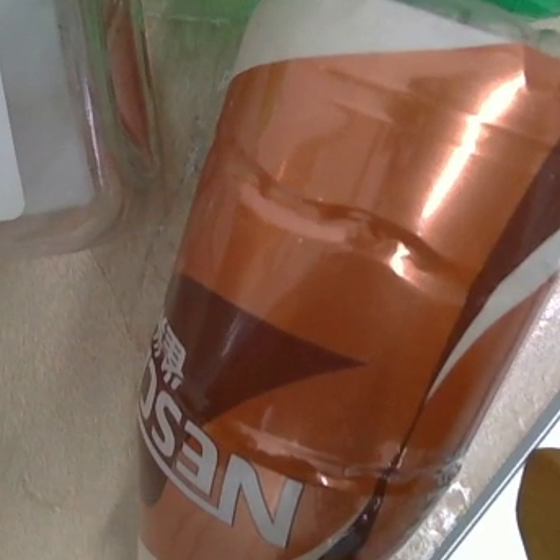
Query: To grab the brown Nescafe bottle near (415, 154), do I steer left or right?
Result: right
